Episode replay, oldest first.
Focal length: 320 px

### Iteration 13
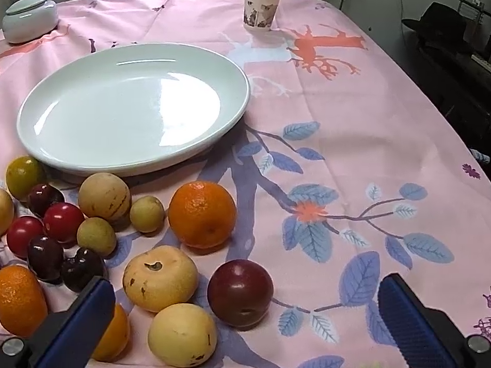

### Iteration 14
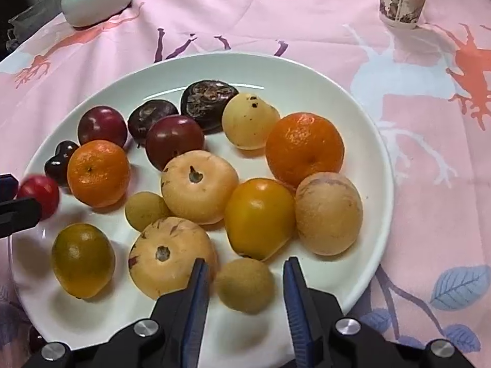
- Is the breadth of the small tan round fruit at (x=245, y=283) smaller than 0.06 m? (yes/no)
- Yes
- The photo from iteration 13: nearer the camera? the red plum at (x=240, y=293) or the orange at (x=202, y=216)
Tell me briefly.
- The red plum is the nearer one.
